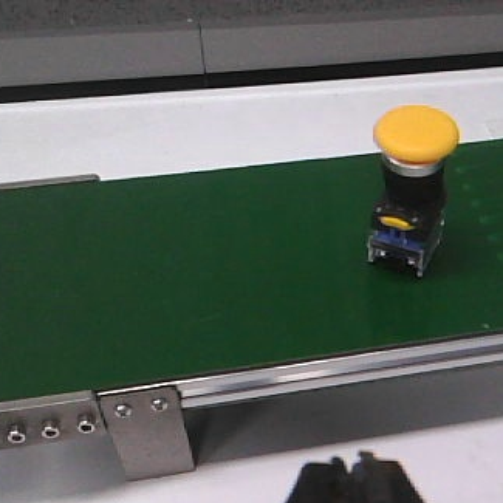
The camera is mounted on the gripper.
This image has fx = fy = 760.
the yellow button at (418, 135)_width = 1.4 inches
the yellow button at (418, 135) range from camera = 13.1 inches
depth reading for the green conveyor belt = 14.7 inches
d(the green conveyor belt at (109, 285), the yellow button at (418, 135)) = 6.5 inches
